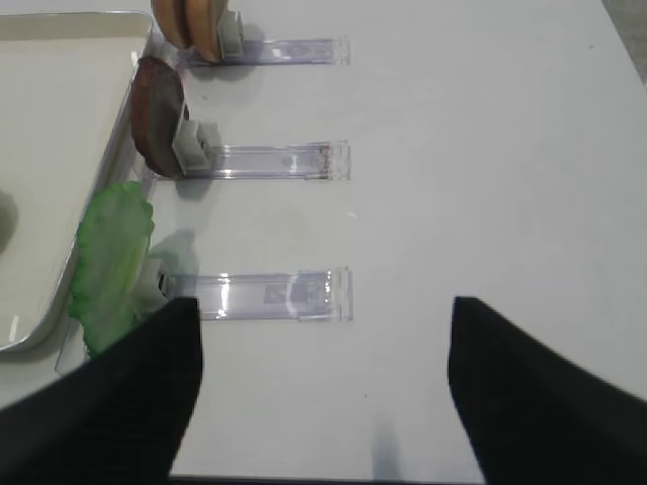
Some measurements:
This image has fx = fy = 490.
(1) Along the gripper's pointing direction, would the loose lettuce seen at (x=109, y=265) lie beyond a 340 mm advance?
A: No
B: Yes
Solution: A
(2) How far should you strafe to line up with the loose lettuce seen at (x=109, y=265)?
A: right: 125 mm
B: left: 125 mm
Solution: B
(3) the tray seen at (x=61, y=152) or the meat patty seen at (x=155, y=115) closer to fingers
A: the meat patty
B: the tray
Solution: A
